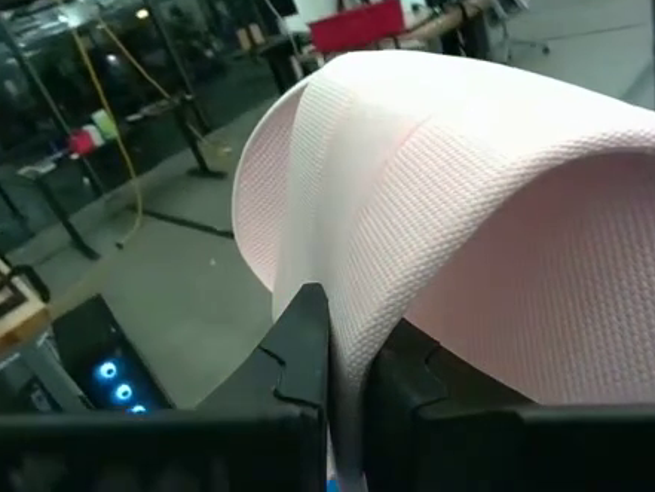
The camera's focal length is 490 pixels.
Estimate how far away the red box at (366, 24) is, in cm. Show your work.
Physical span ≈ 63.2 cm
Edge pixels: (314, 42), (402, 13)
Apparent span = √((402 − 314)² + (42 − 13)²) = 93 px
Distance from the camera = focal length × physical span / apparent span = 490 × 63.2 / 93 = 333.0 cm
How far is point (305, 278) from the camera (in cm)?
12.5
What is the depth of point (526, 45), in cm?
437.3
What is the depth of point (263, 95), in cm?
543.3
